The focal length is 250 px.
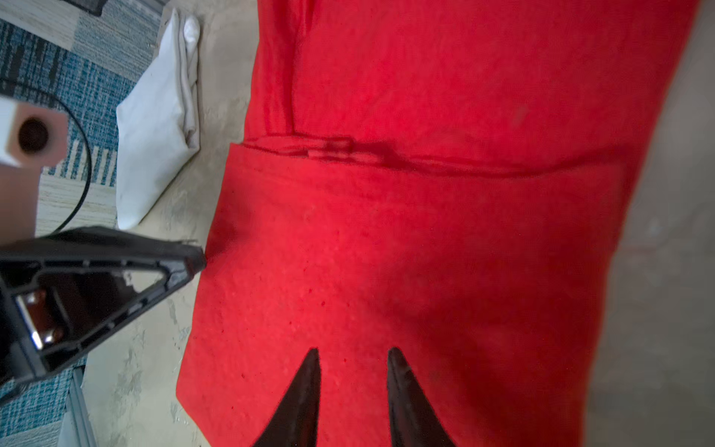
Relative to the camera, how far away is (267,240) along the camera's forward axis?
6.67 inches

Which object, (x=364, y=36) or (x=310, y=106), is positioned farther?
(x=310, y=106)

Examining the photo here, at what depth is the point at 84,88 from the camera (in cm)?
45.9

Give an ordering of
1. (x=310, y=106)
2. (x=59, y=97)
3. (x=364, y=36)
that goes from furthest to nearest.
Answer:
1. (x=59, y=97)
2. (x=310, y=106)
3. (x=364, y=36)

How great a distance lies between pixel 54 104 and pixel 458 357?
0.710 meters

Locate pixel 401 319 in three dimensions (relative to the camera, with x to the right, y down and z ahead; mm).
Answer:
(20, 42, 119)

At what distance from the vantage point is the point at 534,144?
0.097m

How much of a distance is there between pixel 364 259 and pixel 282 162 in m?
0.083

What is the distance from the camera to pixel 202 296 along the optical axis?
0.201 m

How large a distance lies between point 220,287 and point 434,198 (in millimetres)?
168

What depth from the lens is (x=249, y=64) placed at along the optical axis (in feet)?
0.833

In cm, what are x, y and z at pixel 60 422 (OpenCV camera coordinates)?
(-61.4, 38.5, 51.0)

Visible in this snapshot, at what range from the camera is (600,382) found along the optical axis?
3.49 inches

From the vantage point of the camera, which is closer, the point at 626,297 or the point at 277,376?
the point at 626,297

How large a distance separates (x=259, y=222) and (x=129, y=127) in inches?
15.02

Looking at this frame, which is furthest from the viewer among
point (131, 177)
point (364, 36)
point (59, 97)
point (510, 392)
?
point (59, 97)

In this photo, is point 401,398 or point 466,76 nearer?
point 401,398

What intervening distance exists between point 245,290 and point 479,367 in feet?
0.487

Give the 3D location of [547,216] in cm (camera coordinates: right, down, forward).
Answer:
(6.9, -0.2, 9.3)

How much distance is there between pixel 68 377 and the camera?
512 millimetres

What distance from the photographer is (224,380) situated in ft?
0.583

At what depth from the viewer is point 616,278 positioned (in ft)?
0.292

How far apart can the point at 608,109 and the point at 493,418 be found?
4.36 inches
